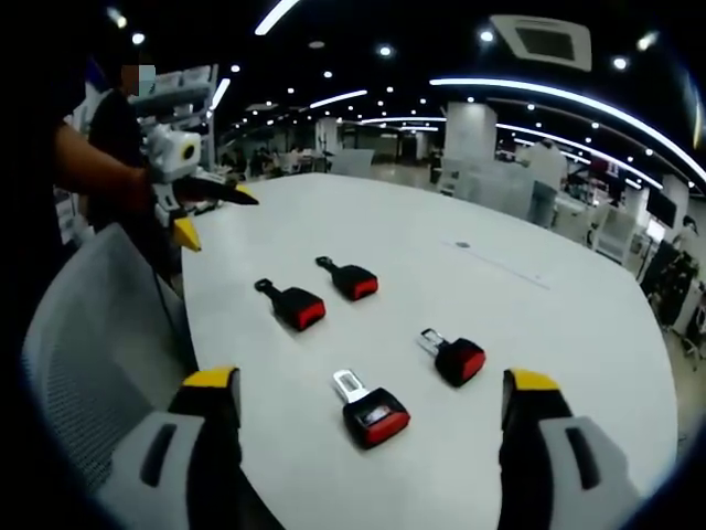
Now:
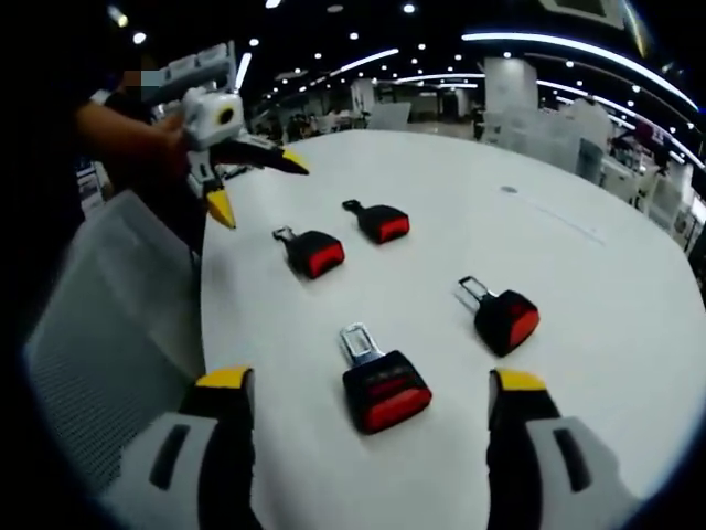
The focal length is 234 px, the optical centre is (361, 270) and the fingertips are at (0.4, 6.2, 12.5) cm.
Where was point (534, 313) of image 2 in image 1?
[481, 354]
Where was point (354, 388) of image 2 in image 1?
[352, 416]
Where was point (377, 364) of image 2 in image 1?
[367, 398]
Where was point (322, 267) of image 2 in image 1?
[308, 322]
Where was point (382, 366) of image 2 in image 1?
[371, 399]
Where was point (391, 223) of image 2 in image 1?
[363, 283]
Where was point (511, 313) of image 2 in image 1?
[463, 355]
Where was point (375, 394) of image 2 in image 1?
[370, 419]
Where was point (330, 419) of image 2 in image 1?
[334, 442]
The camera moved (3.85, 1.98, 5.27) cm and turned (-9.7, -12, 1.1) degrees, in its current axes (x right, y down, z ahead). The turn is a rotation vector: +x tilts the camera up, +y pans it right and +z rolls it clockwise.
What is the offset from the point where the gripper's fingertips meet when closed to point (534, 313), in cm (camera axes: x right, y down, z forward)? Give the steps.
In image 1: (481, 354)
Lens distortion: too large to triangulate
Estimated depth: about 15.2 cm
Right of the camera: about 14.3 cm
Down from the camera: about 3.5 cm
Offset = (right, down, depth) - fingertips = (14.3, 3.5, 15.2) - (0.4, 6.2, 12.5) = (13.9, -2.7, 2.7) cm
Between the fingers? no
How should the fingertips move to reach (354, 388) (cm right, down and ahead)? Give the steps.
In image 1: (352, 416)
Lens distortion: noticeable, but triangulation still works here
Without the rotation = (352, 416) rotated by (9.7, 12, -1.1) degrees = (402, 367)
Parallax in x = 402 - 354 = 48 px
Pixels from centre = 402 - 361 = 41 px
Depth = (focal length * move right - pixels from centre * move ahead) / parallax = (234 * 3.85 - 41 * 5.27) / 48 = (900.9 - 216.07) / 48 = 684.83 / 48 = 14.3 cm
Right of the camera: about -0.5 cm
Down from the camera: about 7.9 cm
Offset = (right, down, depth) - fingertips = (-0.5, 7.9, 14.3) - (0.4, 6.2, 12.5) = (-0.9, 1.7, 1.8) cm
Between the fingers? no
